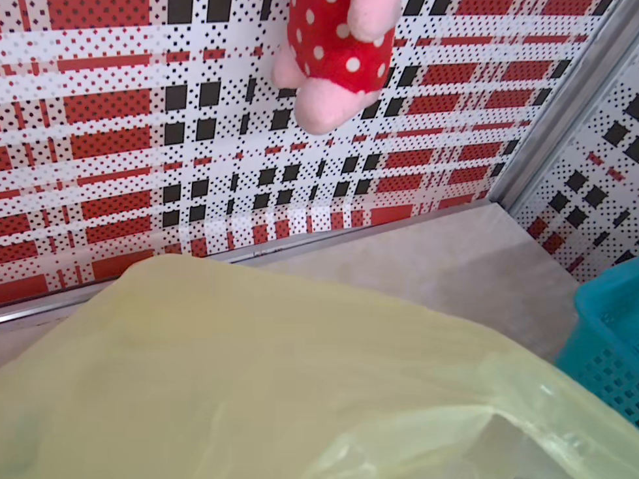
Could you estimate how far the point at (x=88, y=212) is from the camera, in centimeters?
Approximately 39.5 cm.

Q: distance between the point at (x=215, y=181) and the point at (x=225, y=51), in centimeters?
Straight line: 13.2 cm.

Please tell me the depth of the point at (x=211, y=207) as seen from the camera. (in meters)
Roughly 0.485 m from the viewpoint.

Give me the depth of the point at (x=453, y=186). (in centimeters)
Close to 67.3 cm.

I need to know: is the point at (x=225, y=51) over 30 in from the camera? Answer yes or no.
no

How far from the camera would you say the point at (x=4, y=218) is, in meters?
Roughly 0.348 m from the viewpoint.

